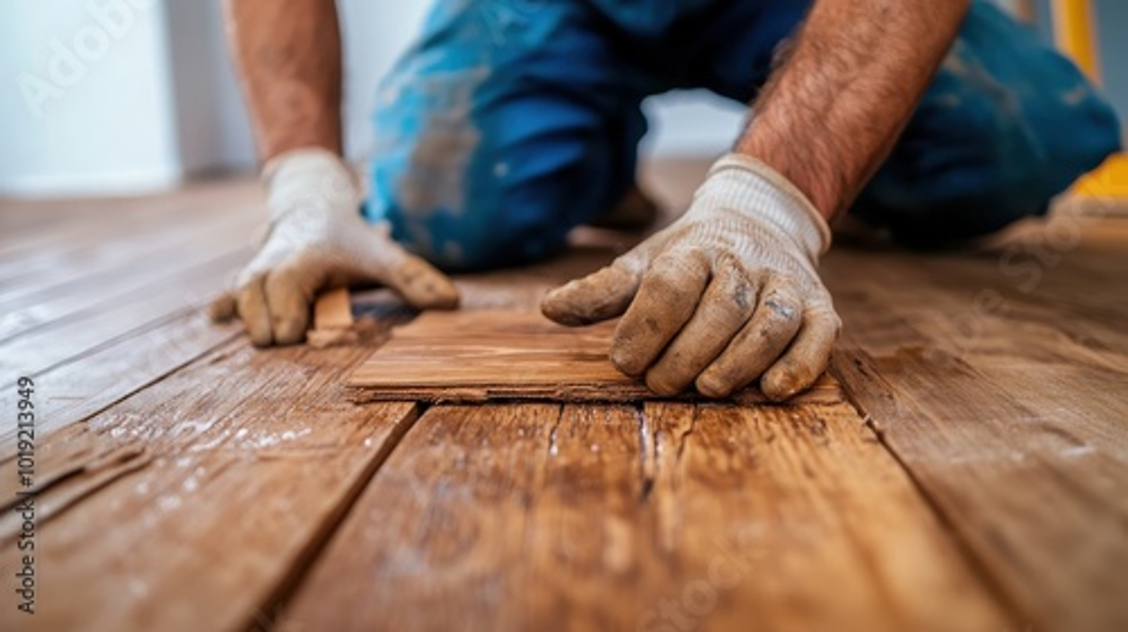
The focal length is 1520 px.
Work out how far point <802, 156> is from the camera's viewpoint. [centimetres] Leave out the unit.
Answer:
83.9
Relative to the camera, is point <296, 125> nearer than the dirty work glove at <718, 292>? (Y/N)
Answer:
N
which of point <323, 253> and point <705, 339> does the camera see from farther away
Answer:
point <323, 253>
In the actual world, the laminate flooring piece at <510, 364> is how far from the glove cuff at <768, 199>? [centimetres] Leave out the unit.
Answer:
16.6
Where along the depth axis is the glove cuff at <768, 199>, counting from the camera? [centimetres] Leave out the unit.
Answer:
82.7
How far do you reckon the dirty work glove at <718, 292> is from point <323, 253>? [centimetres] Leave out the unit.
Answer:
31.5
Find the depth of the laminate flooring piece at <510, 364>. [centimetres] Leave out the unit.
Answer:
80.8
Please give distance of point <705, 339> from point <802, 156>. [centimetres] Leave out the unit.
Answer:
15.2
